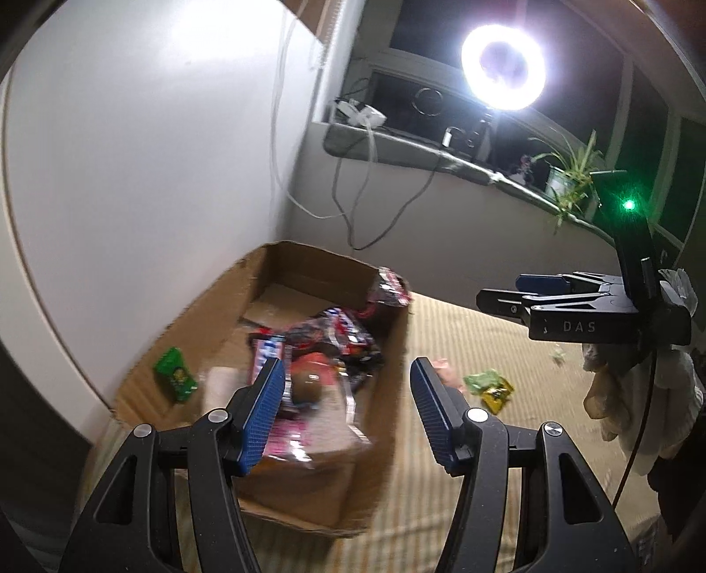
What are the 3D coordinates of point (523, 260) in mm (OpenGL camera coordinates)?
(517, 95, -673)

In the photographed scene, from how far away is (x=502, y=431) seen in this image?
0.201ft

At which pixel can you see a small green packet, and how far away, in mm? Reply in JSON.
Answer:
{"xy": [176, 373], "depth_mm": 172}

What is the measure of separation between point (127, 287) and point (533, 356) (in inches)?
20.12

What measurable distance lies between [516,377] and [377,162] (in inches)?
21.00

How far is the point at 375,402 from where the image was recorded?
224 millimetres

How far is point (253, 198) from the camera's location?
1.367 ft

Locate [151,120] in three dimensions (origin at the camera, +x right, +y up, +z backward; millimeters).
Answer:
(-155, 137, -139)

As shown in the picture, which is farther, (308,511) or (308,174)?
(308,174)

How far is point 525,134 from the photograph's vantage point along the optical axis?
1037mm

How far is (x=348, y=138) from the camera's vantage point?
21.89 inches

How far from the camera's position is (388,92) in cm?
111.3

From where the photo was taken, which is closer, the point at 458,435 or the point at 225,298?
the point at 458,435

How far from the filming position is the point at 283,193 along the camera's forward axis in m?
0.56

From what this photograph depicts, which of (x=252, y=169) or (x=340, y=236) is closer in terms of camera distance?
(x=252, y=169)

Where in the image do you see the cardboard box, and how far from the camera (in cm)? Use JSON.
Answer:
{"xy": [387, 441], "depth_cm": 15.4}

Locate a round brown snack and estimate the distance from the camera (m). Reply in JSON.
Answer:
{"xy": [308, 387], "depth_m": 0.179}

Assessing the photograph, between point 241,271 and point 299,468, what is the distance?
7.77 inches

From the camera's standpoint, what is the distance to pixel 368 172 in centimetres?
60.3

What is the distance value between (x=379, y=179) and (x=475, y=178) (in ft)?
0.79
